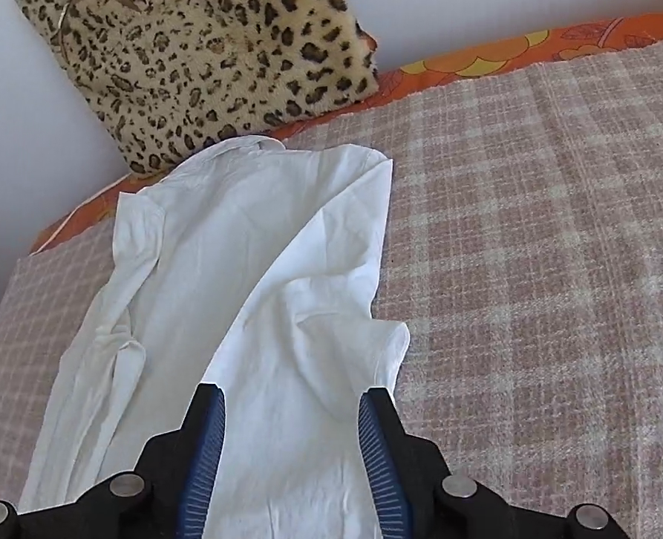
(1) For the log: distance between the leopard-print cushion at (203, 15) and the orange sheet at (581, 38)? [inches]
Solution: around 14.4 inches
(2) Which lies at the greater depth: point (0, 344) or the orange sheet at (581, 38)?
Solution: point (0, 344)
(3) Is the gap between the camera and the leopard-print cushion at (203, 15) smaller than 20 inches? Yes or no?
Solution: yes
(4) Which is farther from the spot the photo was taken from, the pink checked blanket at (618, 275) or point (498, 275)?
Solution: point (498, 275)
